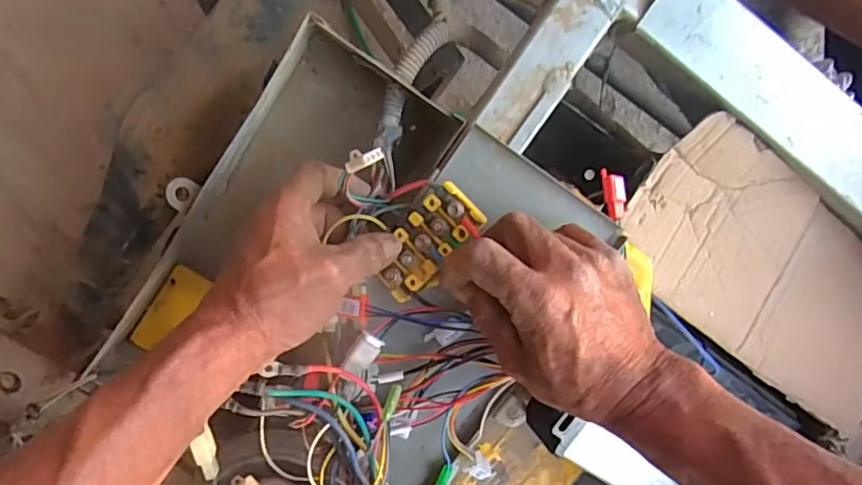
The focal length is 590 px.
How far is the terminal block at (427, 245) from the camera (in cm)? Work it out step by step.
Endpoints: (464, 193), (382, 281)
Actual span ≈ 7.8 cm
Span in the image = √((464 − 382)² + (281 − 193)²) = 120 px
Distance = focal length × actual span ÷ span in the image = 590 × 7.8 ÷ 120 = 38.4 cm
